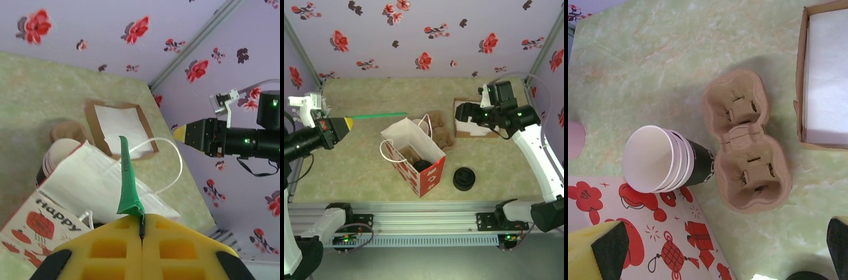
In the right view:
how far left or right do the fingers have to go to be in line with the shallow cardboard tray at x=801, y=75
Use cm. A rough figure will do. Right: 11 cm.
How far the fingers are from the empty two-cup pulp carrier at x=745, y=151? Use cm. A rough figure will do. 25 cm.
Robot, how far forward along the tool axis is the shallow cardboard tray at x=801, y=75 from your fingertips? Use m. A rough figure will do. 0.27 m.
